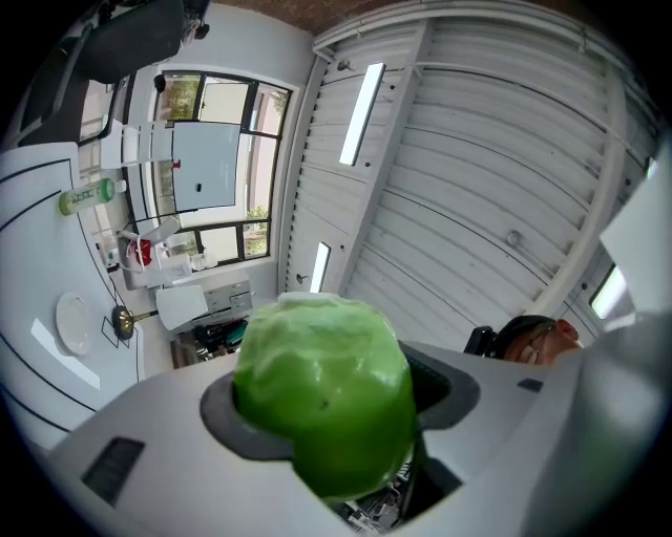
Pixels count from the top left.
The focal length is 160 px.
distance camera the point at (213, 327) 9.1 ft
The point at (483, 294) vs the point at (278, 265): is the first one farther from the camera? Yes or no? no
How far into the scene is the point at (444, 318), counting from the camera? 4.8 ft
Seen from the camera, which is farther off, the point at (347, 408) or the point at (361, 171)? the point at (361, 171)
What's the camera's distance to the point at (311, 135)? 7.3 ft
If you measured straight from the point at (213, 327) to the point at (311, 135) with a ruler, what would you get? 13.9 ft
